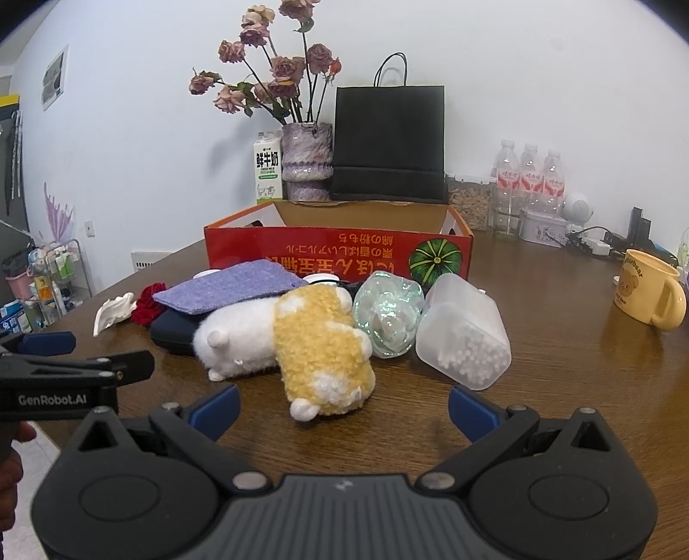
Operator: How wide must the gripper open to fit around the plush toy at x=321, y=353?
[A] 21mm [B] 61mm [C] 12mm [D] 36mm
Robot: [B]
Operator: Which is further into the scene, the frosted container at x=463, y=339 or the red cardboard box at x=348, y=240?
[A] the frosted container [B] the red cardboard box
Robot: [B]
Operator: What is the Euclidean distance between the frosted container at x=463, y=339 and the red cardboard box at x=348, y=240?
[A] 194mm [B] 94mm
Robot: [A]
